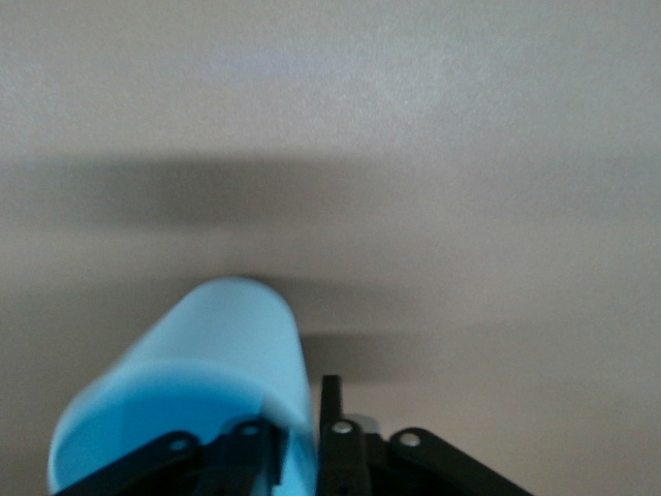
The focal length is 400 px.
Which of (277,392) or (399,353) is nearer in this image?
(277,392)

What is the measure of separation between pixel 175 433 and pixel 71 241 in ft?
0.358

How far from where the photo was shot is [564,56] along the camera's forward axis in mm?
161

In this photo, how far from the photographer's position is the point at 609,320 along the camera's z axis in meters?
0.196

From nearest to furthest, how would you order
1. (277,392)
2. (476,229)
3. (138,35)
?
(277,392) < (138,35) < (476,229)

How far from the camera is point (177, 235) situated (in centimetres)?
17.5

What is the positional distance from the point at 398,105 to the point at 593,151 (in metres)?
0.088

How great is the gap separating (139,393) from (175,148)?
3.90 inches

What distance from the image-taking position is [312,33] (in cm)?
15.5

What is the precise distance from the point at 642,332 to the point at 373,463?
0.564 ft

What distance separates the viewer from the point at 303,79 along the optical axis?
159 mm

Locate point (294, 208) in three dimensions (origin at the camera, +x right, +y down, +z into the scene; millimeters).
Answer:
(-17, -18, 174)

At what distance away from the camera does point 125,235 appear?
174 millimetres

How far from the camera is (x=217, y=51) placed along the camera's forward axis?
15.5cm

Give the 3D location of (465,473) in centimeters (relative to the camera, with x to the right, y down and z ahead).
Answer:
(3.2, 5.4, 9.5)

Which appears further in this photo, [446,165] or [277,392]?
[446,165]

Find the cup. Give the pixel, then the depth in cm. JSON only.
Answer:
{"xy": [196, 377], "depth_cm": 11.5}

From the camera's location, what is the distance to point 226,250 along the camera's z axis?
178 millimetres
